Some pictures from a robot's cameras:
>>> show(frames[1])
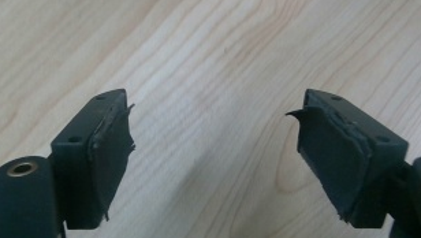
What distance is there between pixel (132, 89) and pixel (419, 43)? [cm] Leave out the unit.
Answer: 13.3
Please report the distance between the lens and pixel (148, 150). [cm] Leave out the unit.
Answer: 13.6
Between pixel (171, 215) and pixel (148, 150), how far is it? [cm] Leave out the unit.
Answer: 3.1
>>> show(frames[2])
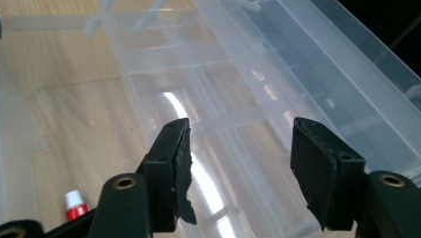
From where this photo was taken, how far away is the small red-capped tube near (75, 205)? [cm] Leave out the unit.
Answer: 25.2
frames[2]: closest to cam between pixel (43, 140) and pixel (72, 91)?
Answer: pixel (43, 140)
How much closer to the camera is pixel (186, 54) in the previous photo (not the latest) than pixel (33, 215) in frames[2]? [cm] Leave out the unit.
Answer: 10.7
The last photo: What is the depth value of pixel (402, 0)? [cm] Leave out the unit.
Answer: 156.5
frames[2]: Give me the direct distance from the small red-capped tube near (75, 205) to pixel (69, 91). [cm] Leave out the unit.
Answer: 16.7
